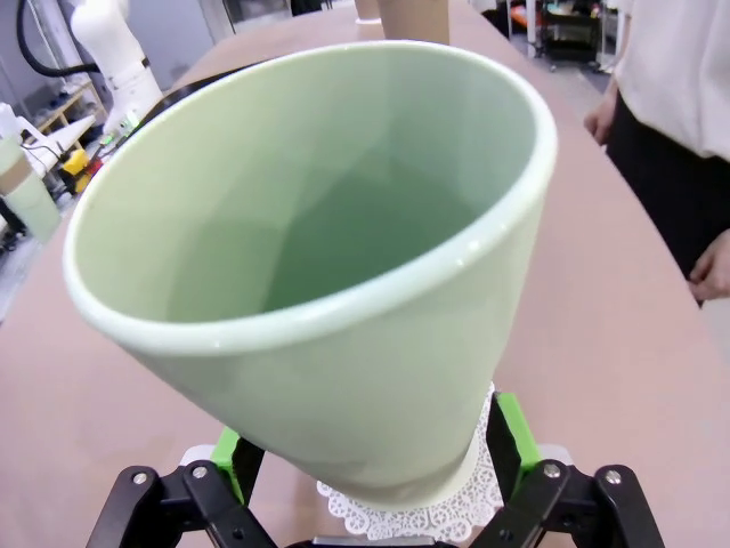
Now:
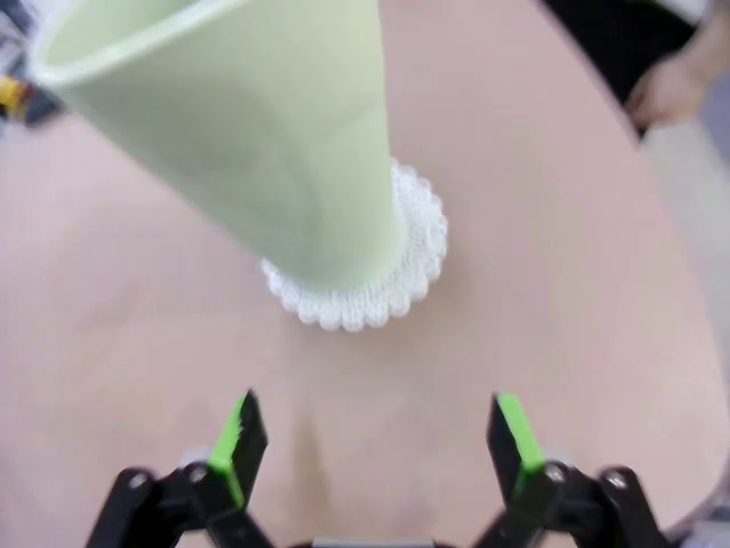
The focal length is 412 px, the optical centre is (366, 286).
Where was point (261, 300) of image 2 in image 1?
[304, 505]
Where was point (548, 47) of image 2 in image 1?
[638, 239]
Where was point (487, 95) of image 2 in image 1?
[576, 298]
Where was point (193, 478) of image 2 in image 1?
on the gripper
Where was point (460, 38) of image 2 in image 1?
[550, 224]
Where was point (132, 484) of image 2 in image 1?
on the gripper
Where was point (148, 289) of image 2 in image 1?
[179, 453]
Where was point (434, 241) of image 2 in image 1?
hidden
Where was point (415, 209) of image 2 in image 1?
hidden
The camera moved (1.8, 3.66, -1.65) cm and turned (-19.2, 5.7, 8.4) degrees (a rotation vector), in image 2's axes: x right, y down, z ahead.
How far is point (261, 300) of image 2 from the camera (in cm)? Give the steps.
Same point in image 1: (304, 505)
Lens distortion: too large to triangulate
Depth by eye ~ 20.8 cm
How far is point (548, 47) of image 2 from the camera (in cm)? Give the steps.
Same point in image 1: (638, 239)
Lens distortion: too large to triangulate
Depth by eye ~ 23.6 cm
